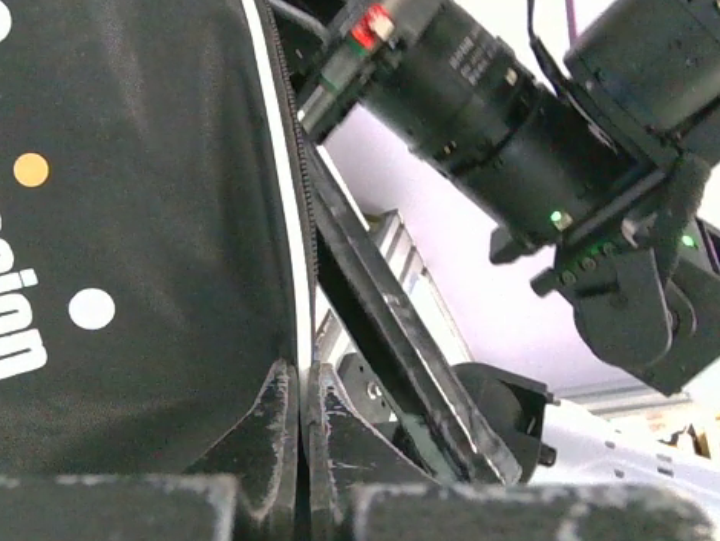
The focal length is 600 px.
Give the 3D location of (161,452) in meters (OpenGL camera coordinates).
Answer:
(-0.056, -0.051, -0.162)

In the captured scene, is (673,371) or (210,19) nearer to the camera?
(210,19)

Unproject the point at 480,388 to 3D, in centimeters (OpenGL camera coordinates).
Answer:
(6.8, -6.7, -34.6)

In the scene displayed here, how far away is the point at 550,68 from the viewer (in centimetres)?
24.8

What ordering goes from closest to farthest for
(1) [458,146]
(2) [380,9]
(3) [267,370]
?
(3) [267,370] < (2) [380,9] < (1) [458,146]

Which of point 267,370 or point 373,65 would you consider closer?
point 267,370

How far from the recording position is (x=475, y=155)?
9.90 inches

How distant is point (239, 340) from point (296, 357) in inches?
1.22

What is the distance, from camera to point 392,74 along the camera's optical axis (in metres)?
0.23

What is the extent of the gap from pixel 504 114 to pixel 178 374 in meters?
0.16

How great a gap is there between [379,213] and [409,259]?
0.197ft

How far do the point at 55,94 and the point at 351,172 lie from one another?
0.48 meters

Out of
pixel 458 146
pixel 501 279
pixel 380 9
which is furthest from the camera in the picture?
pixel 501 279

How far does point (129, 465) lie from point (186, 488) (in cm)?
14.4

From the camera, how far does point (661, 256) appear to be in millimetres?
237

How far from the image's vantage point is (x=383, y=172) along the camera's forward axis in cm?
63.1

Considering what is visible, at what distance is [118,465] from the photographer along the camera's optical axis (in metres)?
0.16

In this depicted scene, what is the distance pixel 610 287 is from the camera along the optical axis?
0.25m

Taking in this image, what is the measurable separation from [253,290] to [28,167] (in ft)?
0.24

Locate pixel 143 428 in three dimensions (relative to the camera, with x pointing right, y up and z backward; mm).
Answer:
(-61, -44, -163)

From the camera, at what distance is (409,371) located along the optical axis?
215 millimetres

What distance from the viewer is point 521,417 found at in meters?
0.34

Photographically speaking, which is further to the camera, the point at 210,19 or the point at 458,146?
the point at 458,146
